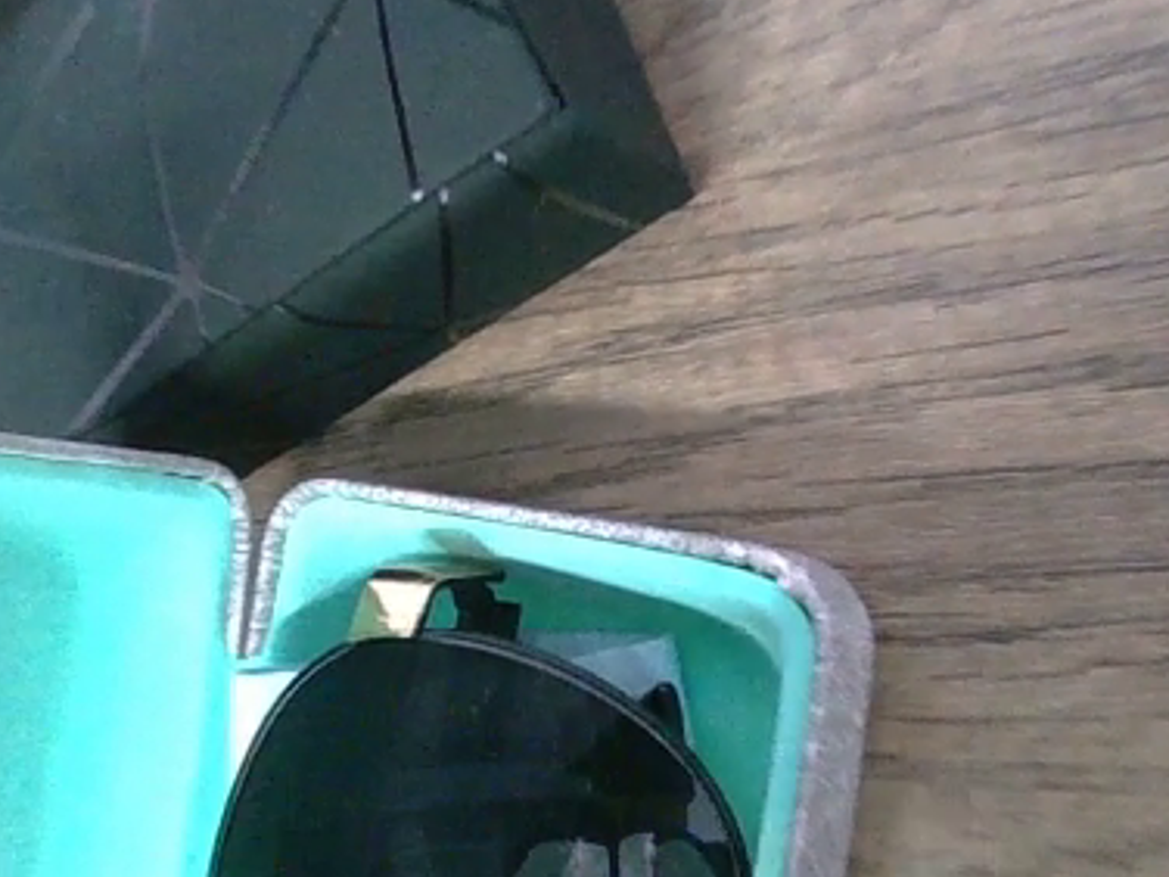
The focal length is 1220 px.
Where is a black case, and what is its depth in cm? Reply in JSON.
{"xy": [331, 107], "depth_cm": 11.2}
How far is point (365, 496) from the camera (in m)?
0.127
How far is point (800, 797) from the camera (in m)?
0.103
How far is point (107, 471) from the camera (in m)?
0.122
